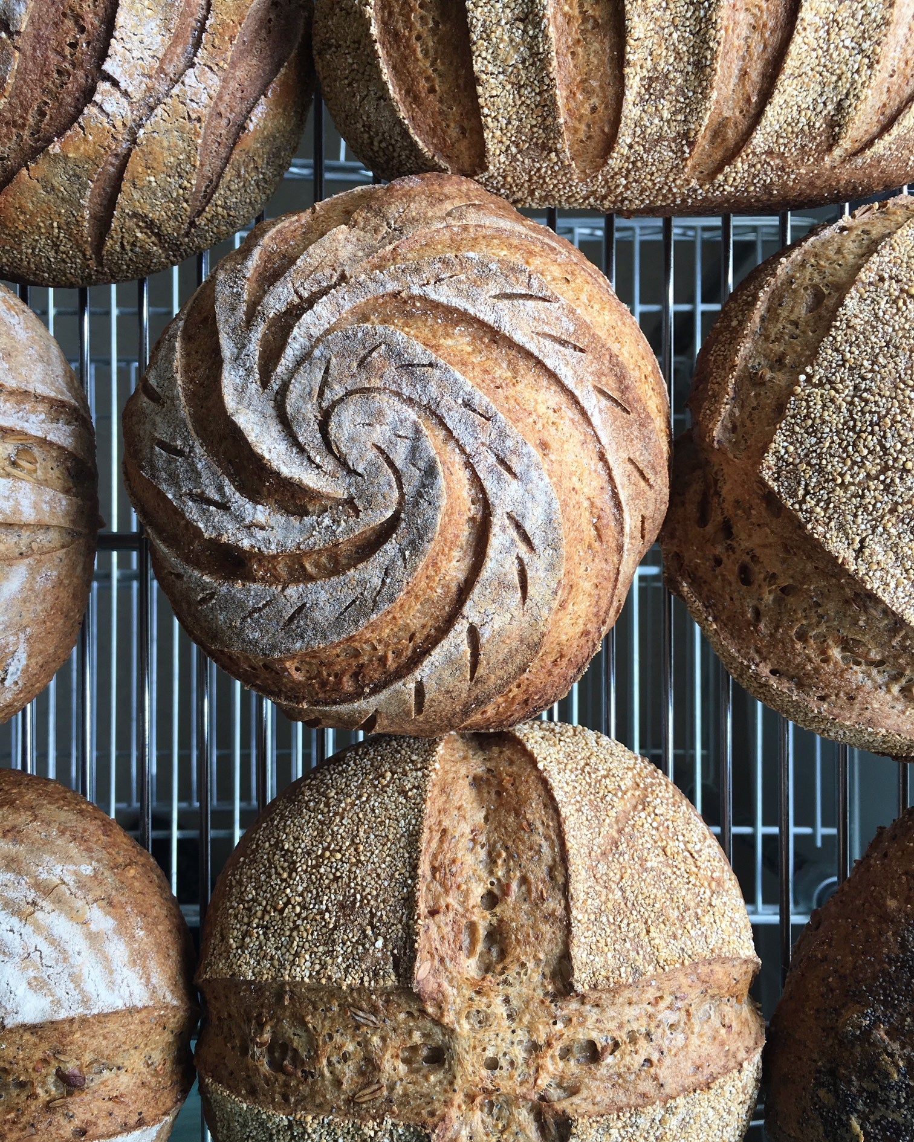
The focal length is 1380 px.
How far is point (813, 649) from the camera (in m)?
0.593
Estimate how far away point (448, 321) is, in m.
0.530
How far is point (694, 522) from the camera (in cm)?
61.6
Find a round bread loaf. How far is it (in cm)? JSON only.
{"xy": [402, 458], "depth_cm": 51.7}
